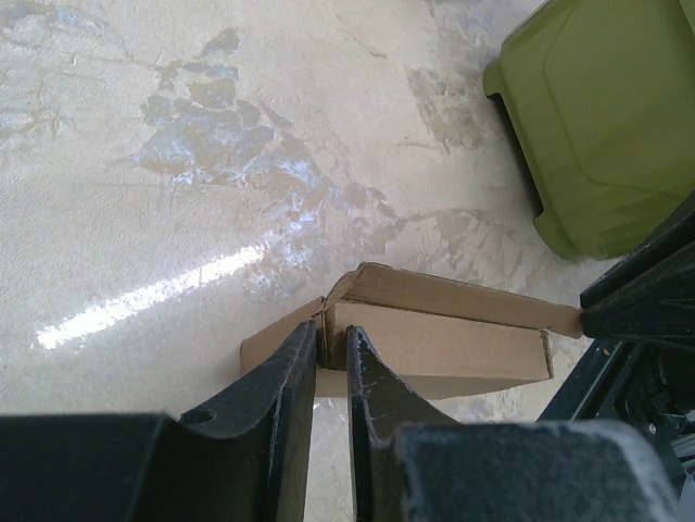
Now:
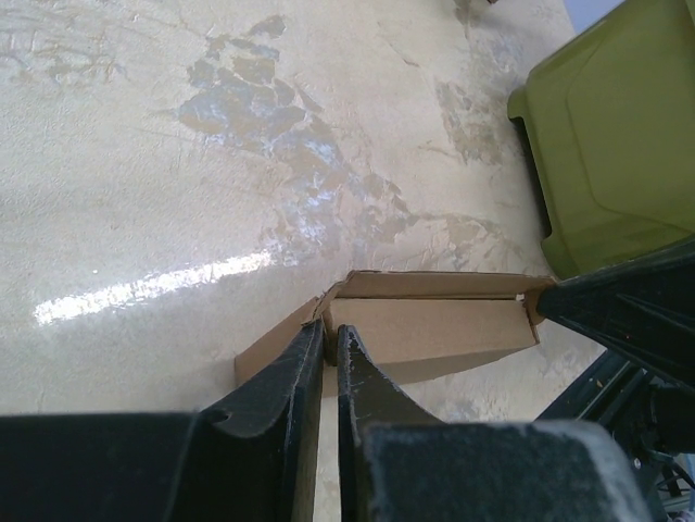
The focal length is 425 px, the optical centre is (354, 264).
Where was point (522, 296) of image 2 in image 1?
moved
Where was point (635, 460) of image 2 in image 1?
[650, 426]
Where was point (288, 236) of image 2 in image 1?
[274, 268]
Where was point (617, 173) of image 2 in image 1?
[604, 144]
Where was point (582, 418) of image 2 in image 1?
[593, 391]
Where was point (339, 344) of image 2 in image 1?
on the gripper
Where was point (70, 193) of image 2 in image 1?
[34, 269]
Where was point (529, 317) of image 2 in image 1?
moved
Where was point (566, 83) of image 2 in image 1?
[541, 53]
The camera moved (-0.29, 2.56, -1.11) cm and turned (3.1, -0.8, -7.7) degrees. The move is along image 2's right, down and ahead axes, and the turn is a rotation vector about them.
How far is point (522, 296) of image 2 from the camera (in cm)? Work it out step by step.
In image 1: it moved, so can't triangulate
Depth by eye ≈ 21.6 cm
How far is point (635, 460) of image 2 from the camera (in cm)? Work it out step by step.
In image 1: (650, 426)
Lens distortion: small
With the camera's turn undone = (650, 426) rotated by (-3.1, 0.8, 7.7) degrees = (640, 495)
Disparity in y = 495 - 460 = 35 px
Pixels from centre = 495 - 264 = 231 px
Depth = (focal length * move down - pixels from centre * move ahead) / disparity = (425 * 2.56 - 231 * (-1.11)) / 35 = (1088 - (-256.41)) / 35 = 1344.41 / 35 = 38.4 cm
